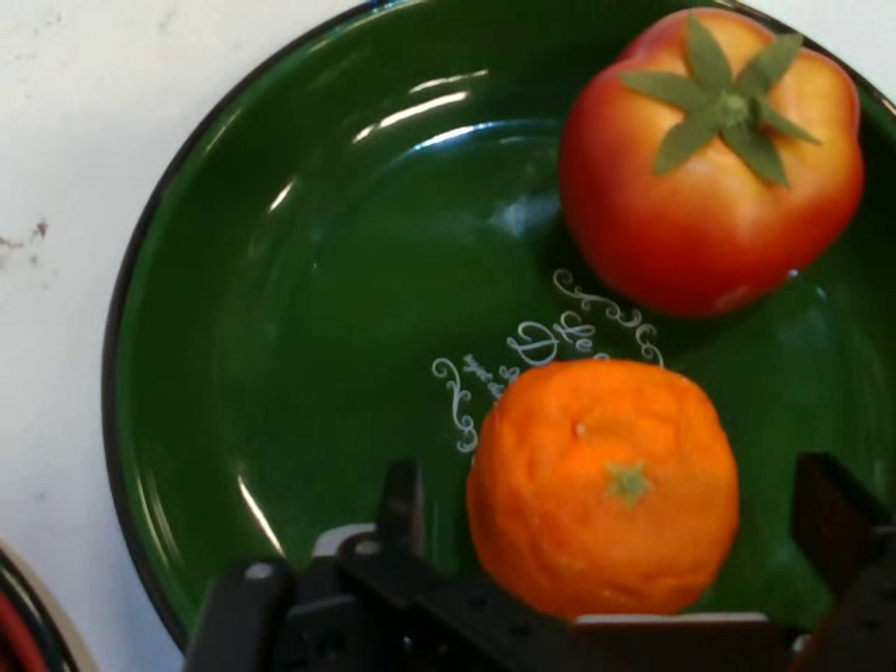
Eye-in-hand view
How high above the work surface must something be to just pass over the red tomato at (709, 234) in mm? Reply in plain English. Its top is 61 millimeters up.
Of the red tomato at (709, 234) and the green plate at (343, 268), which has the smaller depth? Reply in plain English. The red tomato is the nearer one.
